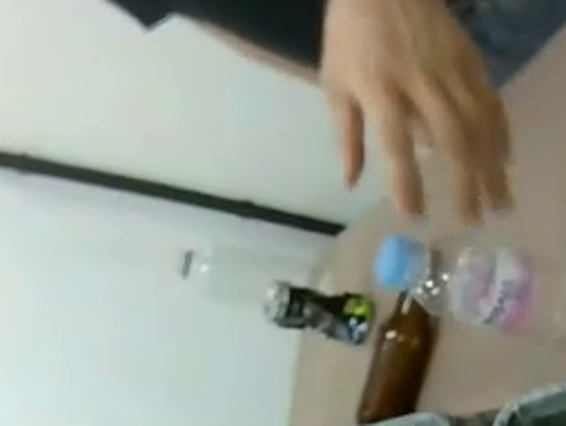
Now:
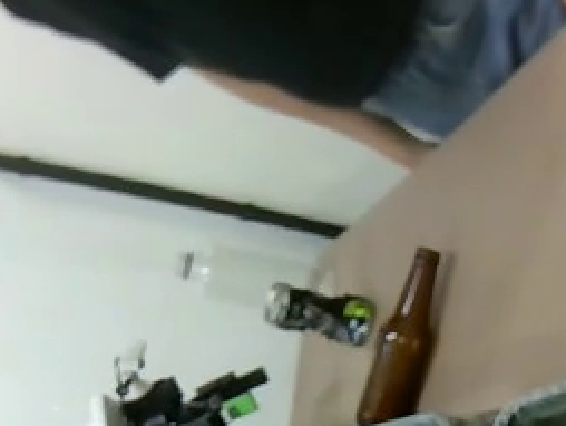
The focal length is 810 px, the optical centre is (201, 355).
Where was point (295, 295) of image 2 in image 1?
[294, 293]
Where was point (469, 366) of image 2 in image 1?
[469, 365]
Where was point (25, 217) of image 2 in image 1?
[25, 215]
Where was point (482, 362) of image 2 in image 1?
[482, 361]
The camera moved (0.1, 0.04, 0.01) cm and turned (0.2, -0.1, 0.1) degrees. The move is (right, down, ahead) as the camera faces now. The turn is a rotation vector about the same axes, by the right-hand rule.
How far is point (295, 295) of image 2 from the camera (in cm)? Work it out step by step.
Match in image 1: (294, 293)
Lens distortion: small
With the camera's turn undone = (294, 293) rotated by (-0.2, 0.1, -0.1) degrees = (295, 296)
Shift in y = 296 - 295 = 1 px, too small to triangulate
Estimated depth ≈ 98.8 cm
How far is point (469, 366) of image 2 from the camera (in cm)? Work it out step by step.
Match in image 1: (469, 365)
Lens distortion: too large to triangulate
Estimated depth ≈ 70.9 cm
